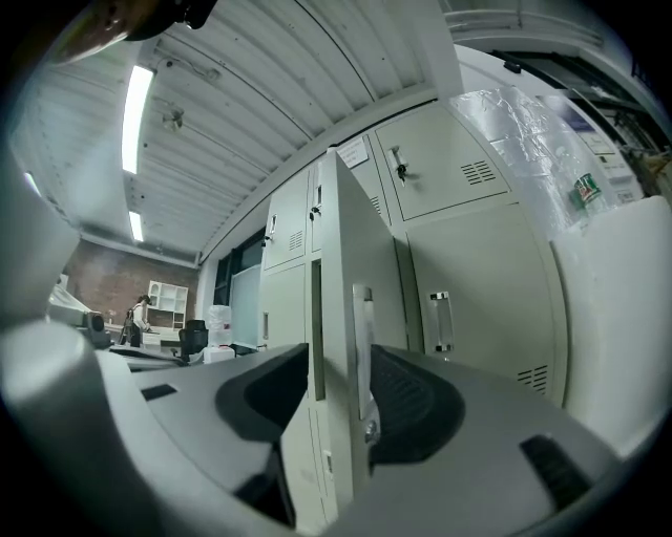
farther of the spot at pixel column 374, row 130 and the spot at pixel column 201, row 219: the spot at pixel column 201, row 219
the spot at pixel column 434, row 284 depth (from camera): 0.3 metres
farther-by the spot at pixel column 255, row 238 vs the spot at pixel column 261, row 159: 1.0 metres
